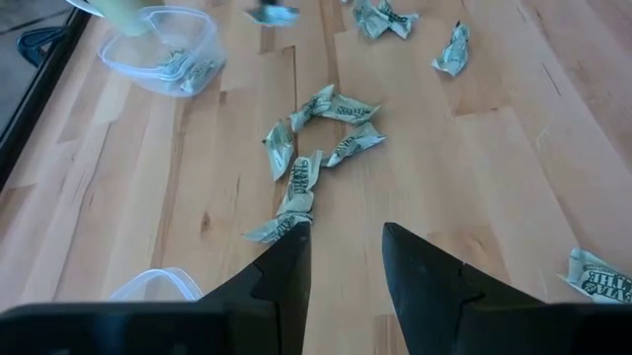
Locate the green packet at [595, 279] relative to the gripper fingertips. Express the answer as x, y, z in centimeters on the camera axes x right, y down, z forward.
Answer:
(14.2, 3.5, 6.4)
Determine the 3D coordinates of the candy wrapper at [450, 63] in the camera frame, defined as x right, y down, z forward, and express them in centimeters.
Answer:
(11.3, -10.1, 27.3)
